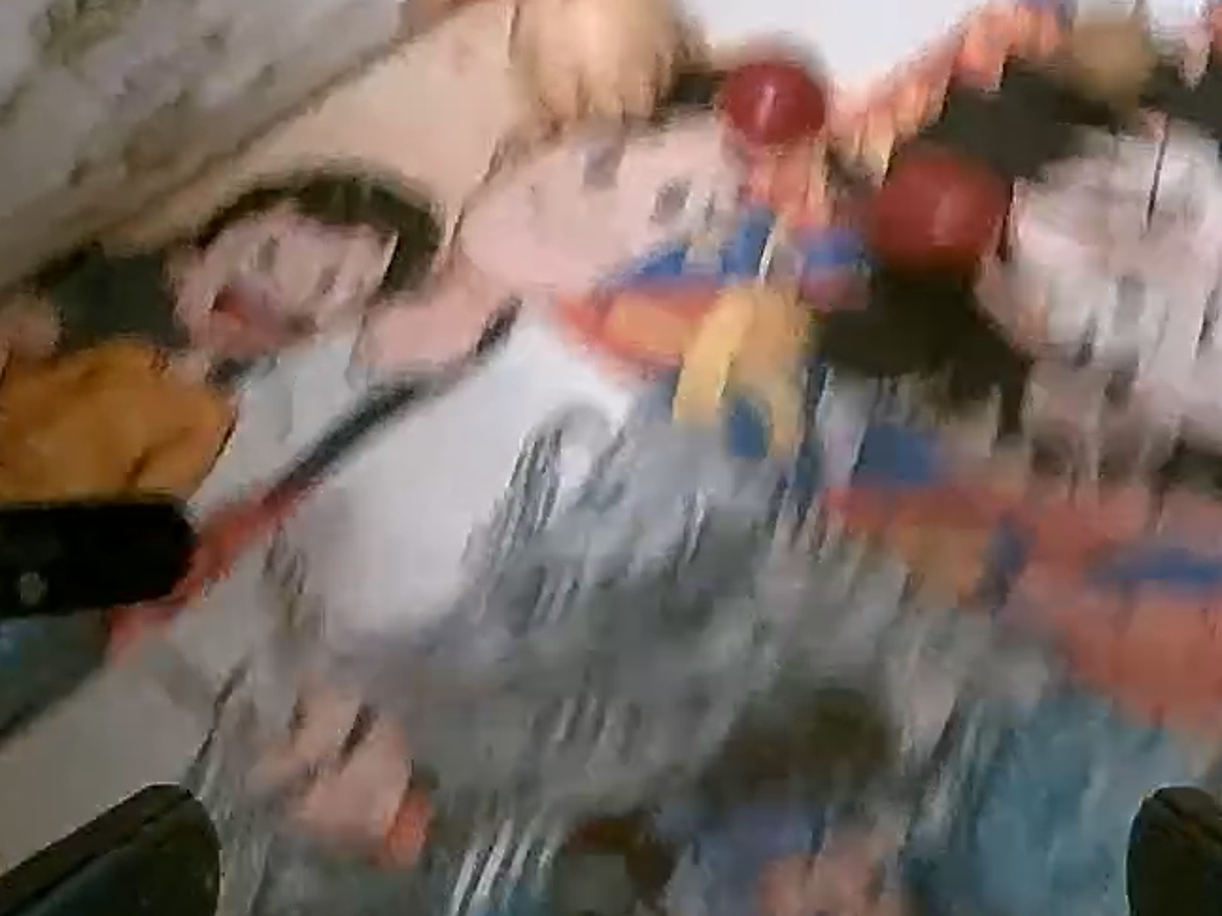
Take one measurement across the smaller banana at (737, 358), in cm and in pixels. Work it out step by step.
Real size: about 3.0 cm
Endpoints: (691, 343), (804, 380)
Size in pixels = sqrt((804 - 691)^2 + (380 - 343)^2) = 119 px
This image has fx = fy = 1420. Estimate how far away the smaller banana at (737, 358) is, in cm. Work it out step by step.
Distance = focal length * real size / size in pixels = 1420 * 3.0 / 119 = 35.8 cm
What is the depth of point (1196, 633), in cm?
27.3
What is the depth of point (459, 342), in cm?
36.6
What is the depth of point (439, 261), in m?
0.391
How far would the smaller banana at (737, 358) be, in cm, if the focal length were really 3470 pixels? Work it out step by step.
Distance = focal length * real size / size in pixels = 3470 * 3.0 / 119 = 87.5 cm
